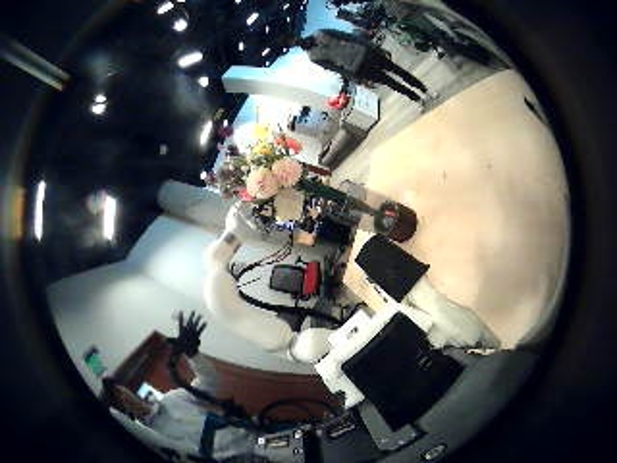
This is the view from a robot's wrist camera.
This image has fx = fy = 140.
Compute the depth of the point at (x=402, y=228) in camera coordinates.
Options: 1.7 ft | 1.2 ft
1.2 ft
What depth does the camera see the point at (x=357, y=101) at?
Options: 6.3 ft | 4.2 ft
6.3 ft
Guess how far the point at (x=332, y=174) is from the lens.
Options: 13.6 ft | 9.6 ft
13.6 ft
